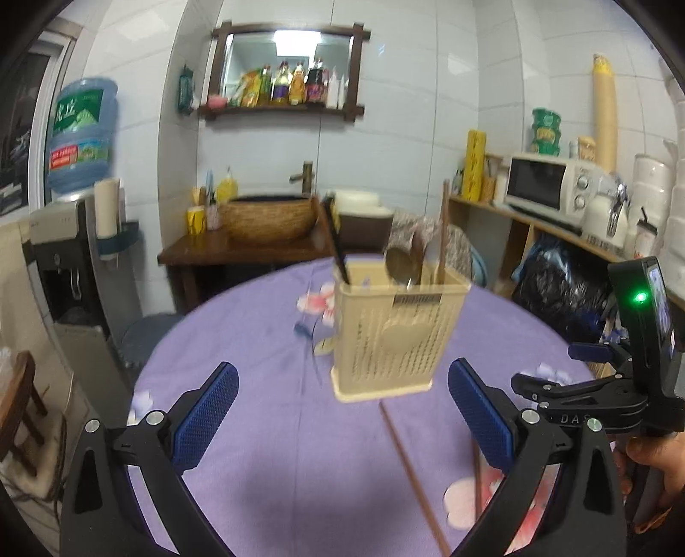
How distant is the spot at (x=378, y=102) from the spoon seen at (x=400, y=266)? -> Approx. 117.0 cm.
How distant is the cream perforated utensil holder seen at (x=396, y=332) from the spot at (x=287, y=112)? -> Approx. 117.7 cm.
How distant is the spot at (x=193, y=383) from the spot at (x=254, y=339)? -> Approx. 12.5 cm.
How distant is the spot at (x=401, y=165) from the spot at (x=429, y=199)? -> Approx. 24.8 cm.
